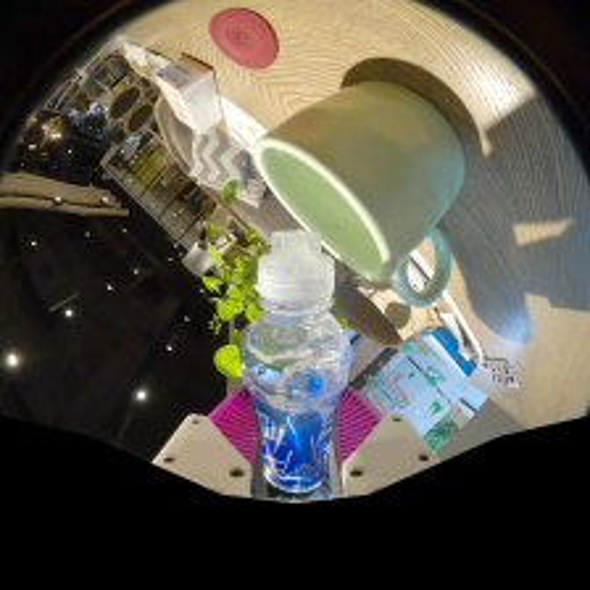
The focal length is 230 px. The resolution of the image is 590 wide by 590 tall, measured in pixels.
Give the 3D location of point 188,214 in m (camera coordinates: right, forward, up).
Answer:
(-2.895, 5.426, 2.117)

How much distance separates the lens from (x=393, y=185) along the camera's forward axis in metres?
0.07

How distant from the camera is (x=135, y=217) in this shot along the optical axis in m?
4.76

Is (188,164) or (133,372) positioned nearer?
(188,164)

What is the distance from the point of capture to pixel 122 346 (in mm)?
2482

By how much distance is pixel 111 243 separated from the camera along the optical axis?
138.08 inches

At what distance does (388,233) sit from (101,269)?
4.44 metres

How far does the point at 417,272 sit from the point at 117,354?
11.139 ft

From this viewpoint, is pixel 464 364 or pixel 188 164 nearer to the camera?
pixel 464 364

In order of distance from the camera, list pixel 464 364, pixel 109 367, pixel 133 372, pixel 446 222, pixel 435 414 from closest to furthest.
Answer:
pixel 446 222, pixel 464 364, pixel 435 414, pixel 109 367, pixel 133 372

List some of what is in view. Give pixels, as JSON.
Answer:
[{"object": "bottle", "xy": [293, 370]}]

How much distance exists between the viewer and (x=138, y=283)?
3.62m

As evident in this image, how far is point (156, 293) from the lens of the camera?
4022mm

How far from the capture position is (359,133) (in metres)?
0.07

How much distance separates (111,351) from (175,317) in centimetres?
187.1

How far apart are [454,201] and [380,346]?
159.7 centimetres

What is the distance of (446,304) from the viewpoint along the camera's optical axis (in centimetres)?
23.1

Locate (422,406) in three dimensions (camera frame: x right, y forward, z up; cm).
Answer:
(66.7, 96.9, -59.8)
